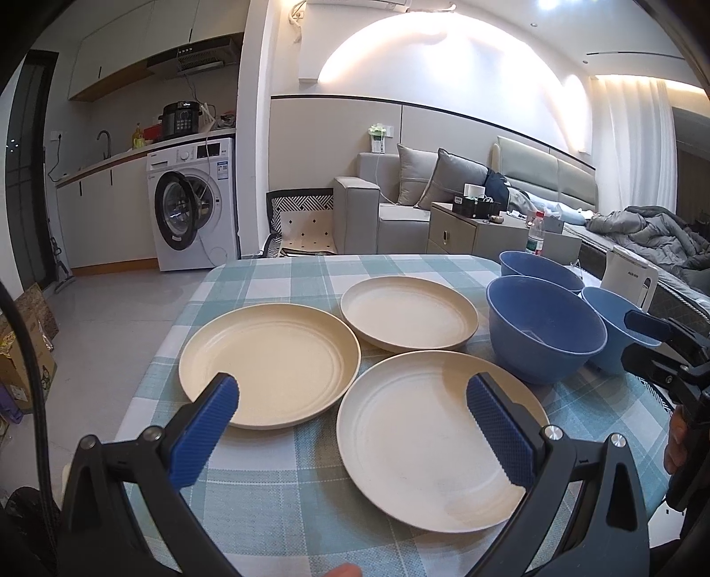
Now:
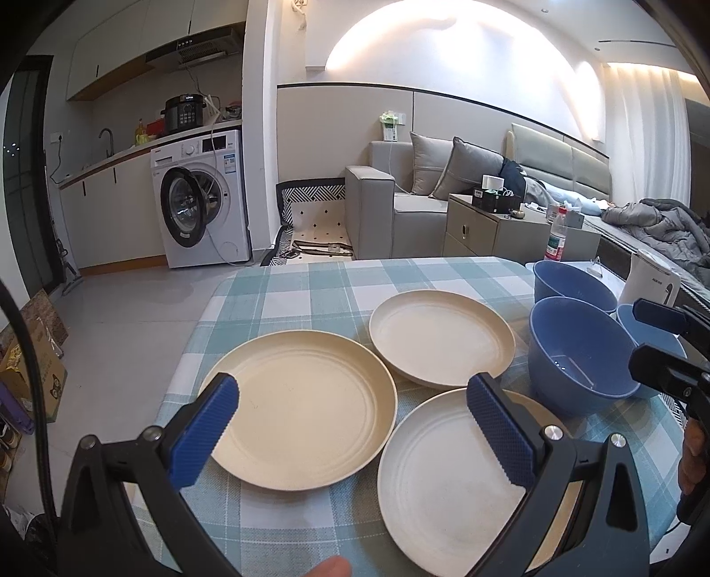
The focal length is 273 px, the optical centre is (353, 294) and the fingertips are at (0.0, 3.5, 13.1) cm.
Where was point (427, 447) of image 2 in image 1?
[388, 401]
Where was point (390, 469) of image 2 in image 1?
[350, 416]
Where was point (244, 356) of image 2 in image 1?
[225, 324]
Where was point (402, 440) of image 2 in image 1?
[363, 394]
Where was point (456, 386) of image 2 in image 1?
[417, 348]
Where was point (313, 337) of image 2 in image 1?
[288, 310]
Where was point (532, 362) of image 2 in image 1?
[494, 332]
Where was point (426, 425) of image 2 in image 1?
[387, 382]
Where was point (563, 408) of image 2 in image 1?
[526, 373]
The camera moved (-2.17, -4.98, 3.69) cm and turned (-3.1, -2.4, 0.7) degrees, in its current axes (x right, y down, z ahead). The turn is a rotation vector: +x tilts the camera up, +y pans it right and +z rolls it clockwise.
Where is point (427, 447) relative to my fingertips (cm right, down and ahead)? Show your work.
Match in image 1: (388, 401)
Lens distortion: too large to triangulate
Depth by eye ≈ 21.2 cm
Right of the camera ≈ 6.7 cm
Down from the camera ≈ 13.8 cm
From the fingertips = (right, down, depth) - fingertips = (6.7, 13.8, 21.2) - (0.0, 3.5, 13.1) = (6.7, 10.3, 8.1) cm
Would closing now pinch that exact spot? no
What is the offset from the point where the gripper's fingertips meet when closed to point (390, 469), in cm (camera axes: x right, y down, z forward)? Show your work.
Match in image 1: (350, 416)
Lens distortion: too large to triangulate
Depth by eye ≈ 18.8 cm
Right of the camera ≈ 3.0 cm
Down from the camera ≈ 14.3 cm
From the fingertips = (right, down, depth) - fingertips = (3.0, 14.3, 18.8) - (0.0, 3.5, 13.1) = (3.0, 10.8, 5.7) cm
Would closing now pinch that exact spot? no
